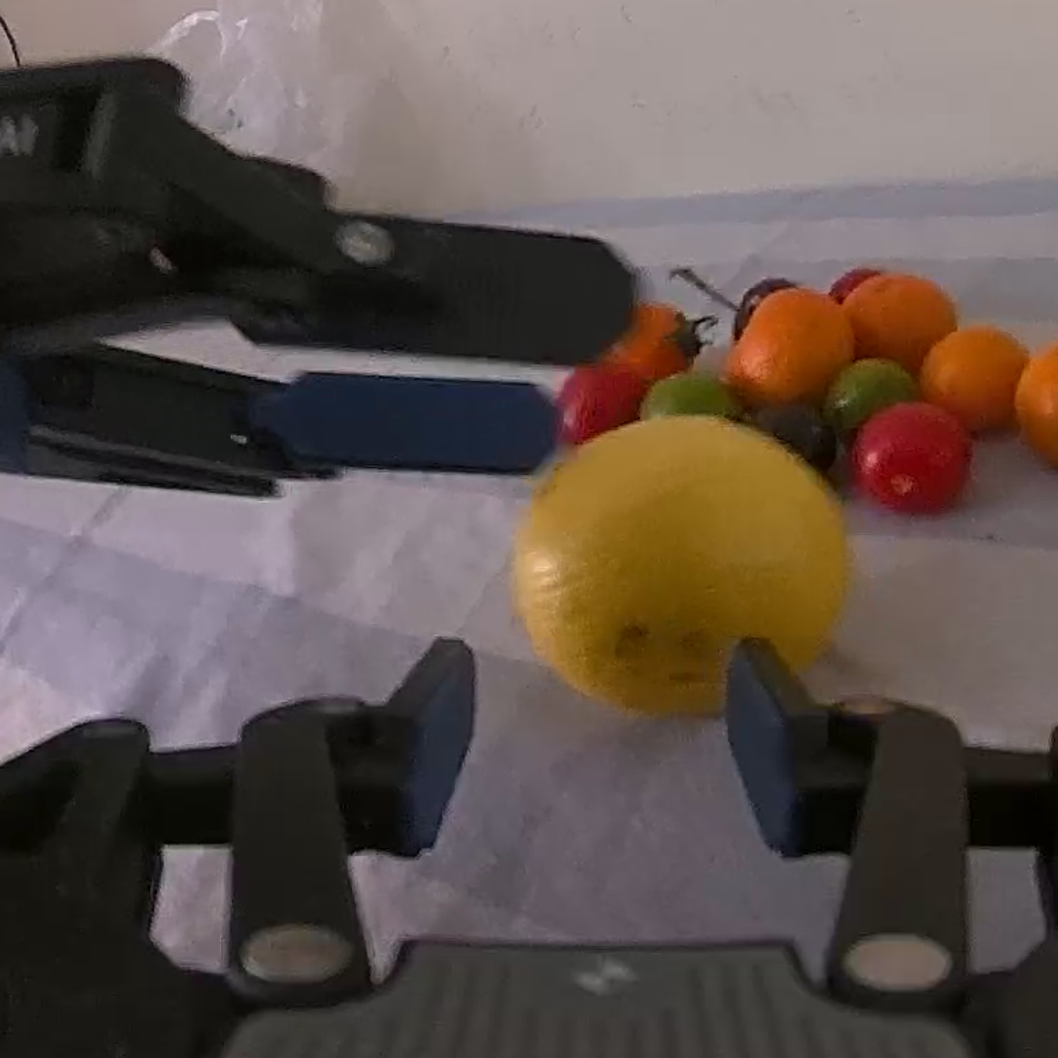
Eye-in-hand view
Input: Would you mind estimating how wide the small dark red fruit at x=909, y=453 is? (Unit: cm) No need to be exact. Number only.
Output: 3
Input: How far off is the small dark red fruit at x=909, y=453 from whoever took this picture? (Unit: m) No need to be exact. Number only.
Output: 0.25
